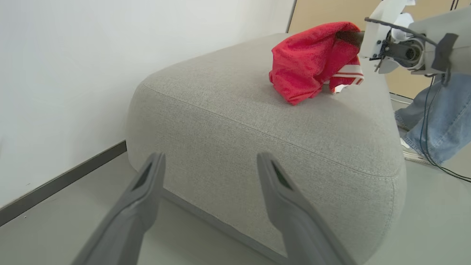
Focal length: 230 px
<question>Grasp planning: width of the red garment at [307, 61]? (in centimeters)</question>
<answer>10.6</answer>
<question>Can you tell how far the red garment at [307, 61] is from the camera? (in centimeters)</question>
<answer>39.9</answer>
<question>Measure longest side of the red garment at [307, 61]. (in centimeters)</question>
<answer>16.2</answer>
